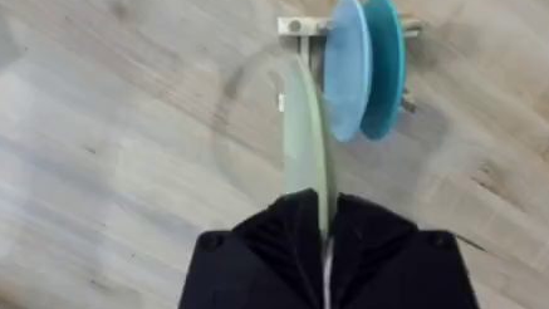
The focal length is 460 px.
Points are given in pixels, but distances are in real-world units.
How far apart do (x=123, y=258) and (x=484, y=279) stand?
0.379m

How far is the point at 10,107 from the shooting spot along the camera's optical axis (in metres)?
0.440

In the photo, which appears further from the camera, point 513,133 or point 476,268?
point 476,268

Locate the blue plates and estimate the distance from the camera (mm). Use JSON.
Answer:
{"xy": [357, 64], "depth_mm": 328}

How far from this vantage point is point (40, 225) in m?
0.465

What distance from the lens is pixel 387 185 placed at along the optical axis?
0.453 metres

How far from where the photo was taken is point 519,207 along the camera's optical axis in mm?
458

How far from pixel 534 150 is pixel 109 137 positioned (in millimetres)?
415

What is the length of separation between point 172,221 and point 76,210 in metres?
0.091

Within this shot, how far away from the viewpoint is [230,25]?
0.421 metres

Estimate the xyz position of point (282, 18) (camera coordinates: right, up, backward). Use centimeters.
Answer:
(0.7, 11.8, -40.3)

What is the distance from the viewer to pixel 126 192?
0.457 metres

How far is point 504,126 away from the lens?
1.438 feet

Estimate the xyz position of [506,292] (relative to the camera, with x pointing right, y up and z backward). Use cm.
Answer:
(25.7, -15.2, -48.0)

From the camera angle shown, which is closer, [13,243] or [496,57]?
[496,57]

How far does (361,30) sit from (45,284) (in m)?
0.395

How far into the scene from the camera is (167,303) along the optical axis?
0.485 m

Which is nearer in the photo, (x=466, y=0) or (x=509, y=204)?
(x=466, y=0)
